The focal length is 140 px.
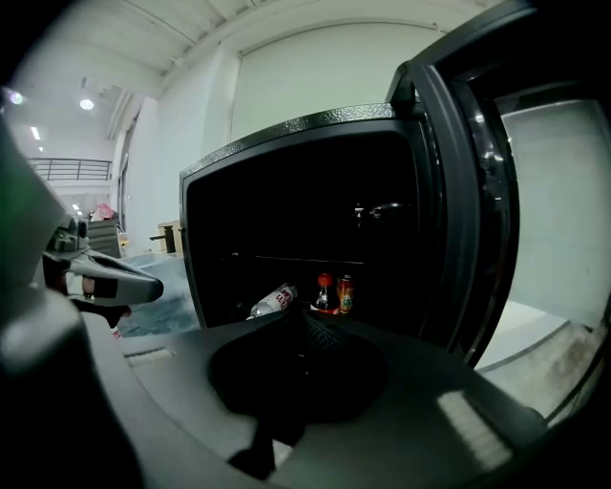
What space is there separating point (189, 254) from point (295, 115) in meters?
0.86

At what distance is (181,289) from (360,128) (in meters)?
0.93

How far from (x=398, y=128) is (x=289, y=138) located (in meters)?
0.11

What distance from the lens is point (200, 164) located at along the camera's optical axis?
0.643 feet

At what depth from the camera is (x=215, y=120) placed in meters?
0.69

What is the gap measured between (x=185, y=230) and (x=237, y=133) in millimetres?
926

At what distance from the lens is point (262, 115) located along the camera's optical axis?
2.330 feet

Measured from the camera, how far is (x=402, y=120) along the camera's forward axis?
9.8cm

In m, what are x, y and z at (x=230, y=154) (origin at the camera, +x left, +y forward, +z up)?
(0.107, 0.172, 0.122)

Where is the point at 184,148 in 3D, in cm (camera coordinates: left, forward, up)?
(80.9, 69.0, 61.5)

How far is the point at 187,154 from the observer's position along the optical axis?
68.4 cm

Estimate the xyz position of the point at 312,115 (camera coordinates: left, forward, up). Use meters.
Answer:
(-0.007, 0.131, 0.140)

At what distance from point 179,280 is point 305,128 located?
85.9 centimetres

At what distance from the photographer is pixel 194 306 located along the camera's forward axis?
24.6 cm

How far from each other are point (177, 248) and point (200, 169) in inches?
34.62

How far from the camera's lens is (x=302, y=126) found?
13.6 centimetres

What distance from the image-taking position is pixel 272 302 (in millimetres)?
382

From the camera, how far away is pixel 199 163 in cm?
19.7
